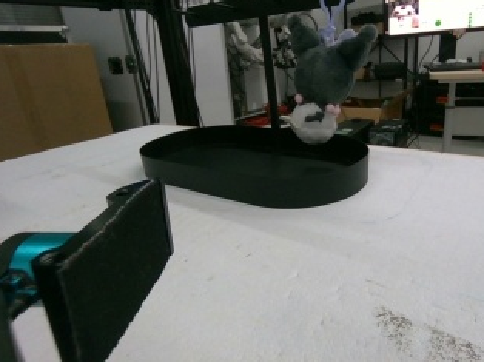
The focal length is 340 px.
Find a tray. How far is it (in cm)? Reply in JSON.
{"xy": [198, 173], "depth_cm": 33.6}
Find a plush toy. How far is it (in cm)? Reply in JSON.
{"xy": [321, 77], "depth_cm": 35.0}
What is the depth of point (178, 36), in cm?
138.8
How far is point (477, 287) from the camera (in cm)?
18.8
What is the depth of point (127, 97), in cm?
222.0
